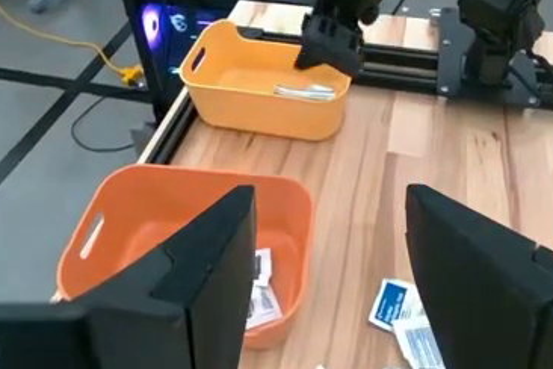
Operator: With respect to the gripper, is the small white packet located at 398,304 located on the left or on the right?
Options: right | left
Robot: right
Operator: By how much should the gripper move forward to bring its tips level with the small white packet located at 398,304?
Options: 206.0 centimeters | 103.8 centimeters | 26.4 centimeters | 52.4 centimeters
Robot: 26.4 centimeters
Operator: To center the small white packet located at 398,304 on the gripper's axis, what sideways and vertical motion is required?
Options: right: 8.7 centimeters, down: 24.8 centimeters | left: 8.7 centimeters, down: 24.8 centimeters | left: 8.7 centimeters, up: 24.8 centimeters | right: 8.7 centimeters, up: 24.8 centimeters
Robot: right: 8.7 centimeters, down: 24.8 centimeters
